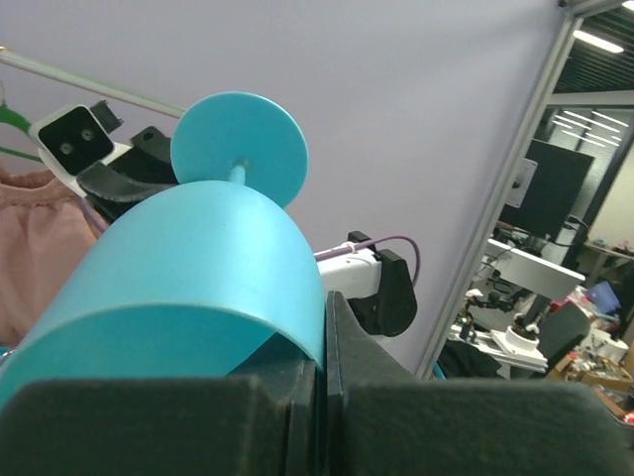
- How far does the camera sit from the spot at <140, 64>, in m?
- 0.79 m
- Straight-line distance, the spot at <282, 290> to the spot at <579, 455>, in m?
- 0.08 m
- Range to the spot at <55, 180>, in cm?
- 63 cm
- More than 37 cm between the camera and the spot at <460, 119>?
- Yes
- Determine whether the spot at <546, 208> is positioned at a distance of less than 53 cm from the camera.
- No
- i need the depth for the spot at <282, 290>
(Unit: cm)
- 10 cm
